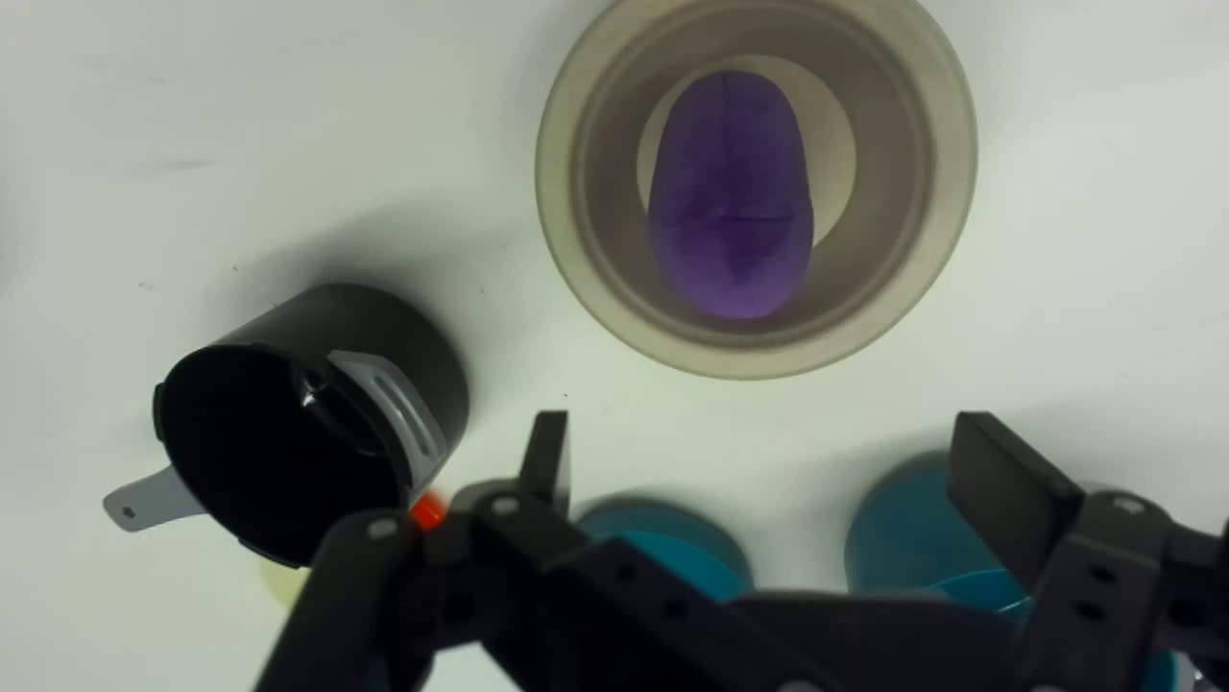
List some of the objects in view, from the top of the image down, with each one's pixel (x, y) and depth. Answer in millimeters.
- beige bowl: [880, 97], 254 mm
- black pot: [335, 402], 348 mm
- teal cup: [906, 534], 304 mm
- teal cup: [685, 542], 346 mm

